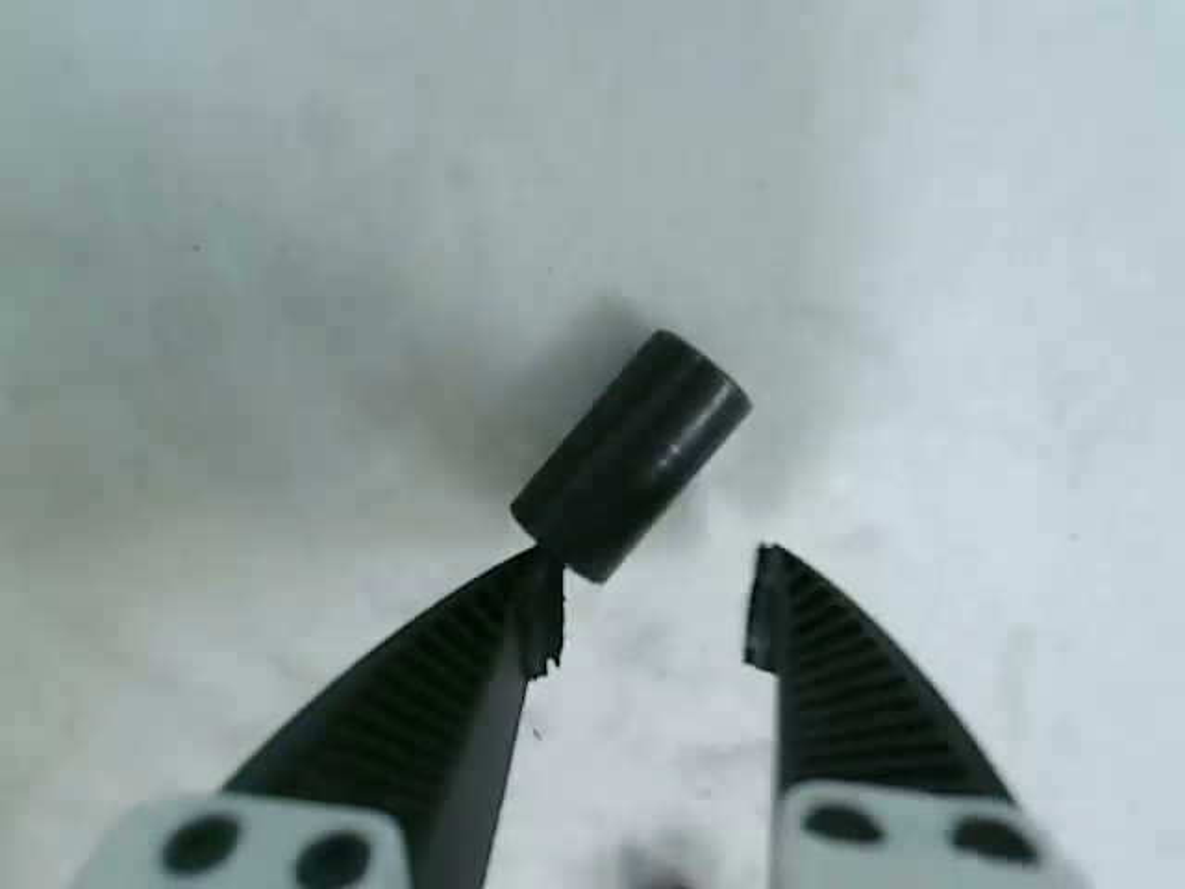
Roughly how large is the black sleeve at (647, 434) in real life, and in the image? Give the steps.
Real size ≈ 3.4 cm
Endpoints: (548, 551), (710, 361)
Apparent size = sqrt((710 - 548)^2 + (551 - 361)^2) = 250 px
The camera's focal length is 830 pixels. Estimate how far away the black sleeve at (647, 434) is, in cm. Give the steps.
Depth = focal length * real size / apparent size = 830 * 3.4 / 250 = 11.3 cm
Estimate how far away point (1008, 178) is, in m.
0.12
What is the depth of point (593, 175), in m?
0.12
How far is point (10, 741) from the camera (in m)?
0.13
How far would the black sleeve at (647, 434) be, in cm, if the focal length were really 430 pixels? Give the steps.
Depth = focal length * real size / apparent size = 430 * 3.4 / 250 = 5.8 cm
